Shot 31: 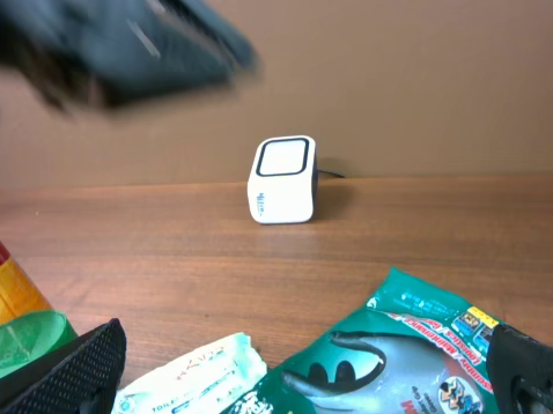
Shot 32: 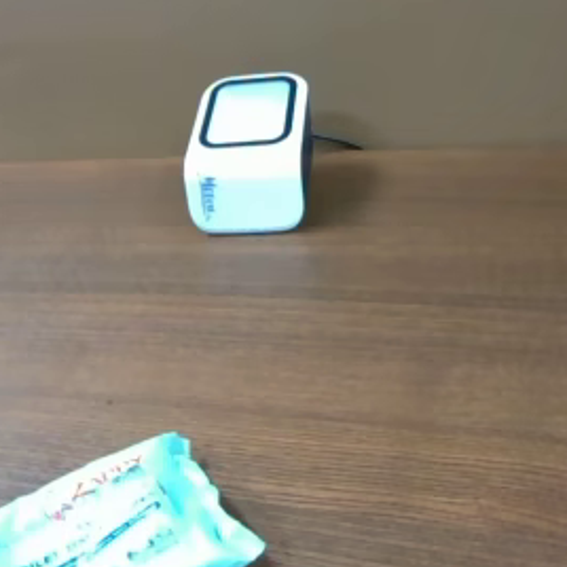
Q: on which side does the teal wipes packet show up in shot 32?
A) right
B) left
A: B
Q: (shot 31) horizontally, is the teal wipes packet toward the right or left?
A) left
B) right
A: B
